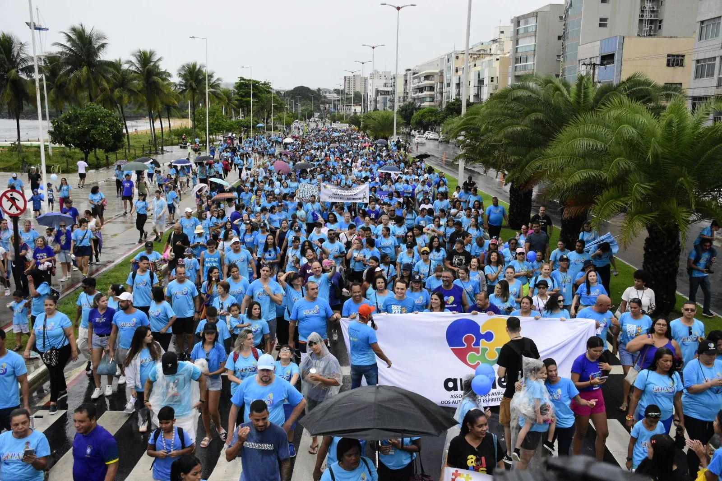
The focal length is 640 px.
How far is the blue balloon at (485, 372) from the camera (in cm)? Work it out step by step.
Edge pixels: (475, 369), (495, 378)
True size ≈ 21.8 cm
Apparent size = √((495 − 475)² + (378 − 369)²) = 22 px
Distance = focal length × true size / apparent size = 640 × 21.8 / 22 = 634.2 cm
